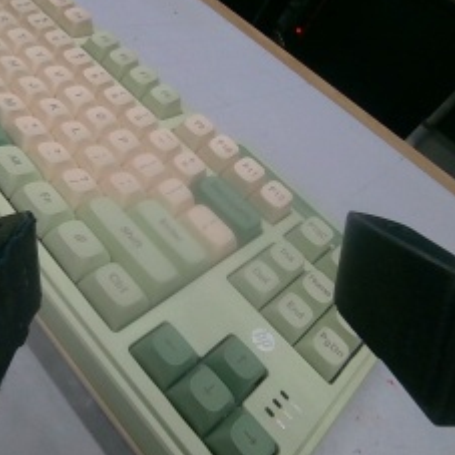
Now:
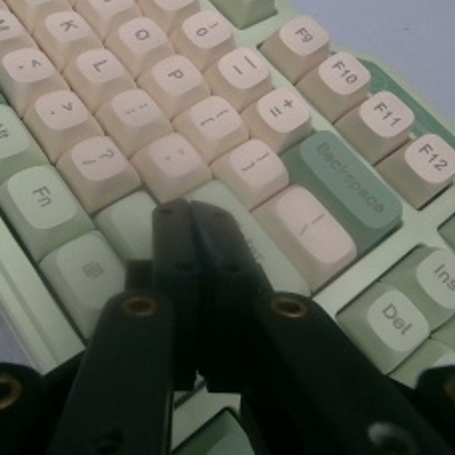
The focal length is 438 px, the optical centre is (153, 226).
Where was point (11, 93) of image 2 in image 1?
[18, 141]
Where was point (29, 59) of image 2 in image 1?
[30, 122]
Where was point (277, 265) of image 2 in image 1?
[190, 244]
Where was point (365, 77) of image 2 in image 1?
[236, 149]
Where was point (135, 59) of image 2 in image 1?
[97, 128]
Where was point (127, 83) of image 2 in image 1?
[92, 141]
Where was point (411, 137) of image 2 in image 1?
[264, 183]
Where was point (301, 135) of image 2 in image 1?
[200, 177]
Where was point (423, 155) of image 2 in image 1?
[271, 192]
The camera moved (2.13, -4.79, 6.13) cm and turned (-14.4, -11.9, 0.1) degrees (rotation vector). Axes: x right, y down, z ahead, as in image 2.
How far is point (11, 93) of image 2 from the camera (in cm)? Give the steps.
In image 1: (18, 141)
Lens distortion: small
Corrected for the turn = (18, 141) rotated by (14.4, 11.9, -0.1) degrees = (106, 25)
Shift in x = 106 - 11 = 95 px
Pixels from centre = 106 - 153 = -47 px
Depth = (focal length * move right - pixels from centre * move ahead) / shift = (438 * 2.13 - (-47) * 6.13) / 95 = (932.94 - (-288.11)) / 95 = 1221.05 / 95 = 12.9 cm
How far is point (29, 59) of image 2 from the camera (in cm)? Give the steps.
In image 1: (30, 122)
Lens distortion: small
Corrected for the turn = (30, 122) rotated by (14.4, 11.9, -0.1) degrees = (117, 2)
Shift in x = 117 - 29 = 88 px
Pixels from centre = 117 - 153 = -36 px
Depth = (focal length * move right - pixels from centre * move ahead) / shift = (438 * 2.13 - (-36) * 6.13) / 88 = (932.94 - (-220.68)) / 88 = 1153.62 / 88 = 13.1 cm
